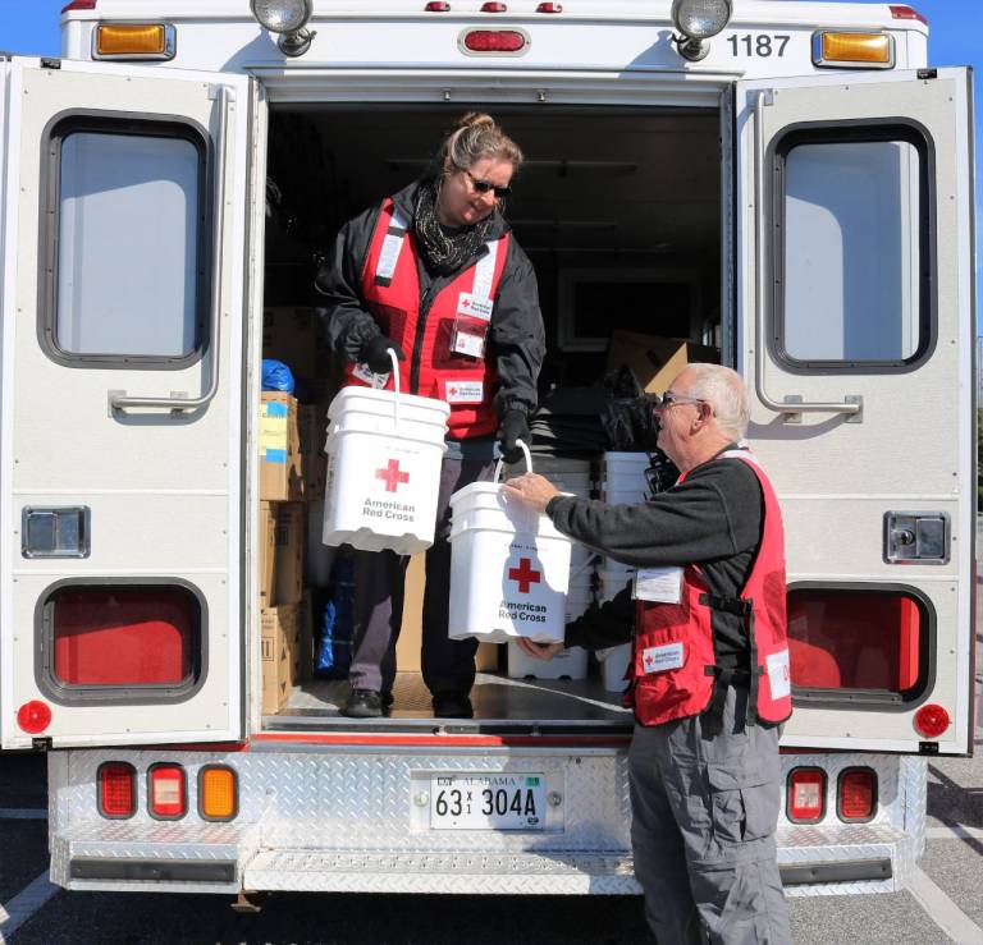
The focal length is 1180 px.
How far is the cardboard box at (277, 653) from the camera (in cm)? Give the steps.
Edges: (278, 606), (278, 712)
Real size ≈ 35.7 cm
Size in the image = 712 − 606 = 106 px
Depth = focal length × real size ÷ size in the image = 1180 × 35.7 ÷ 106 = 397.4 cm
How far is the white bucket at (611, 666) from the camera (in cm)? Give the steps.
Edges: (613, 647), (613, 693)
Real size ≈ 17.4 cm
Size in the image = 693 − 647 = 46 px
Depth = focal length × real size ÷ size in the image = 1180 × 17.4 ÷ 46 = 446.3 cm
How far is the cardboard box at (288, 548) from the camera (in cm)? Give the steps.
Edges: (290, 503), (290, 604)
Real size ≈ 36.7 cm
Size in the image = 604 − 503 = 101 px
Depth = focal length × real size ÷ size in the image = 1180 × 36.7 ÷ 101 = 428.8 cm
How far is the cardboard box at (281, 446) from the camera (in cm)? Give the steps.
Edges: (278, 391), (281, 502)
Real size ≈ 37.4 cm
Size in the image = √((281 − 278)² + (502 − 391)²) = 111 px
Depth = focal length × real size ÷ size in the image = 1180 × 37.4 ÷ 111 = 397.6 cm
